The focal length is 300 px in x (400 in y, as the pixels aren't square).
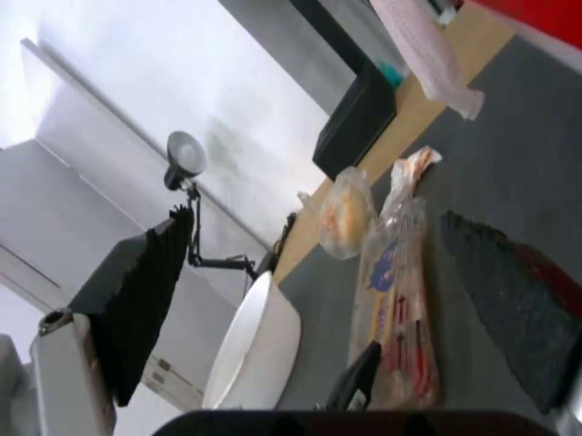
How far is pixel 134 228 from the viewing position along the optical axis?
1.33m

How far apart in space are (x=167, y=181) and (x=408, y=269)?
830 millimetres

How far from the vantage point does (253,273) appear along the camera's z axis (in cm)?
108.5

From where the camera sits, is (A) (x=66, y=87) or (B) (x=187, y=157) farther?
(A) (x=66, y=87)

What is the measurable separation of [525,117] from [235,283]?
1256mm

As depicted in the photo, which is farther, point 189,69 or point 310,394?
point 189,69

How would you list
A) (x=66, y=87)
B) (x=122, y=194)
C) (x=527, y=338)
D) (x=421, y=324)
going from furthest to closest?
(x=122, y=194) → (x=66, y=87) → (x=421, y=324) → (x=527, y=338)

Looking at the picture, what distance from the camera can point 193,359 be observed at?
4.090 feet

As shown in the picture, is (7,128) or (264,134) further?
(7,128)

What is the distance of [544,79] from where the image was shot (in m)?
0.32

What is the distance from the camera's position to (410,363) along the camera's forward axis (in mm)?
270

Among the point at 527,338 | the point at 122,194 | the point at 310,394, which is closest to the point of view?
the point at 527,338

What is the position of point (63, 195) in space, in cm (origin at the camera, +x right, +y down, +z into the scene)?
(-96.4, -6.7, 122.6)

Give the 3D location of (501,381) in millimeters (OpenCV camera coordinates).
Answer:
(153, 91, 216)

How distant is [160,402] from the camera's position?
1095 millimetres

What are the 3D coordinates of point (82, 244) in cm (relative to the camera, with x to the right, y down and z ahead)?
(-85.3, 8.4, 117.9)

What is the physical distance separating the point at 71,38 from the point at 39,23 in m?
0.12

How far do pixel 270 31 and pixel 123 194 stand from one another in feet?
2.86

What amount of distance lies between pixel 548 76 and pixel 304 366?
42.4cm

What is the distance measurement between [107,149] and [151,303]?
131.2cm

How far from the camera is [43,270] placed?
3.507 feet

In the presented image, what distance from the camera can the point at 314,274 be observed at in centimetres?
63.8

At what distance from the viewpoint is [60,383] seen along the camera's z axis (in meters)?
0.07
